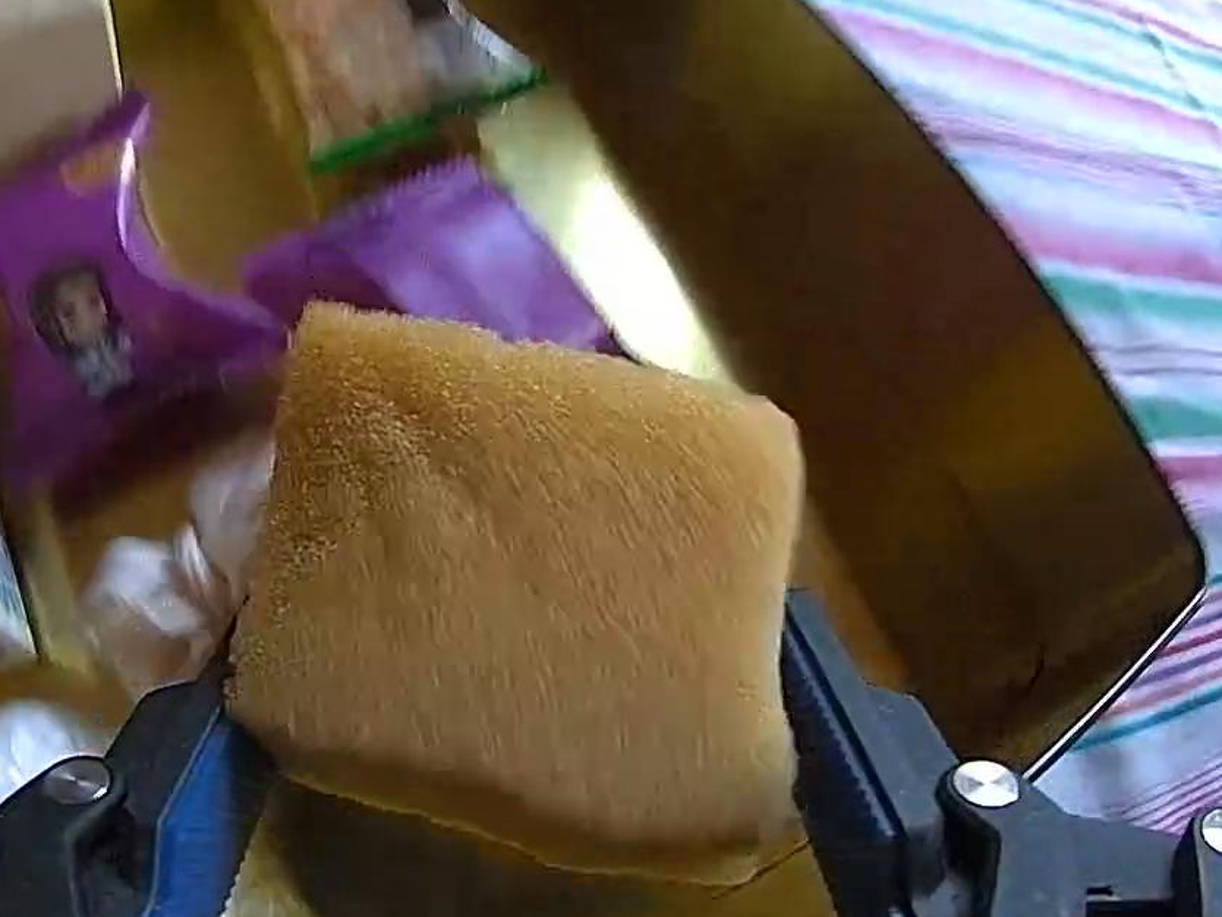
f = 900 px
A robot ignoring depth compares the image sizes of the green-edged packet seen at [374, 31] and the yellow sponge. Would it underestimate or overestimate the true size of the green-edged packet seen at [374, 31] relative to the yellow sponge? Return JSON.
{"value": "underestimate"}

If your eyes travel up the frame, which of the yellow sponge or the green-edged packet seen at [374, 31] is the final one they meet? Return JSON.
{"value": "the green-edged packet"}

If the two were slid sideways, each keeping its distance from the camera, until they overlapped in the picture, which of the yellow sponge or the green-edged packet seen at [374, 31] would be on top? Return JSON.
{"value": "the yellow sponge"}

